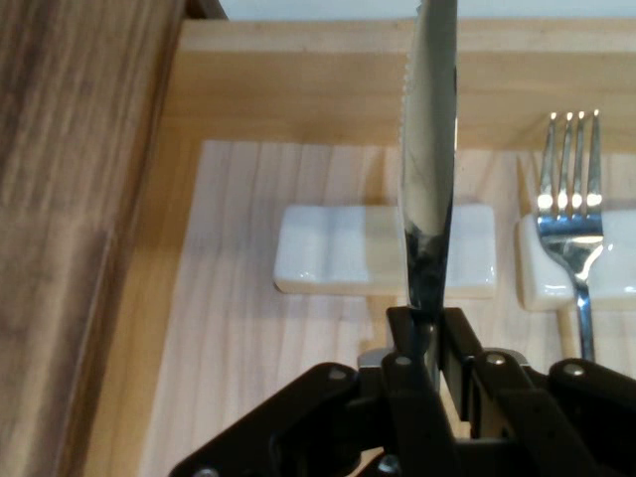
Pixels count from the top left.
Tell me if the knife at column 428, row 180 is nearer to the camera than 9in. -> Yep
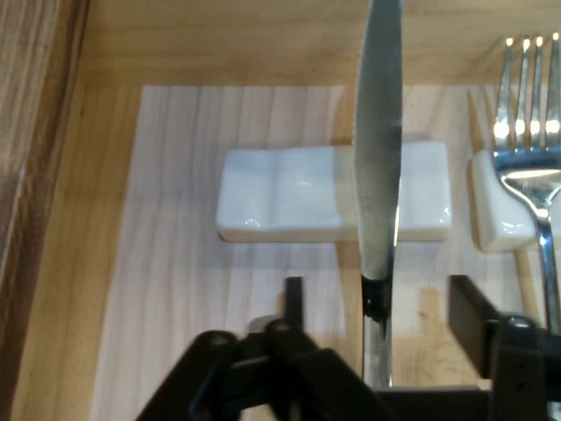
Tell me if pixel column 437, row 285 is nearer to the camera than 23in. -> Yep
